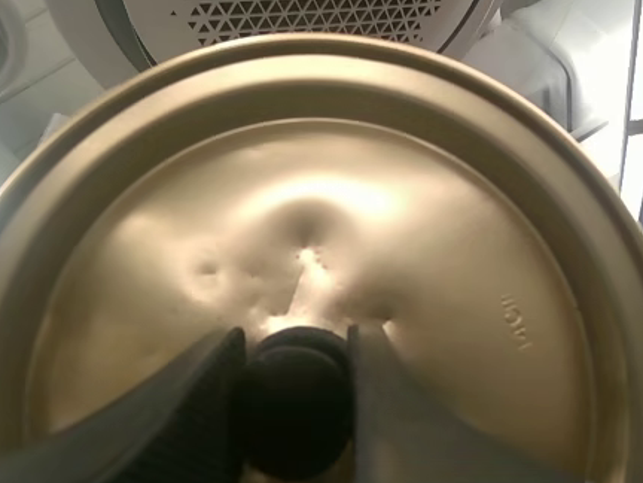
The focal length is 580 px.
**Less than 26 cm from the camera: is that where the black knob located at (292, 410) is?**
yes

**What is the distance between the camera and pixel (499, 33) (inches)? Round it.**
It's roughly 74 in from the lens.

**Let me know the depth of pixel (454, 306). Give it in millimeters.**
149 mm, roughly.

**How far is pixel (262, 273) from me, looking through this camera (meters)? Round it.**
Roughly 0.15 m from the viewpoint.

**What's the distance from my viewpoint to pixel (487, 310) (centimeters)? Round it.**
It's roughly 15 cm from the lens.

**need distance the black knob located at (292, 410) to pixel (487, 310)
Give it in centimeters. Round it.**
Around 6 cm.

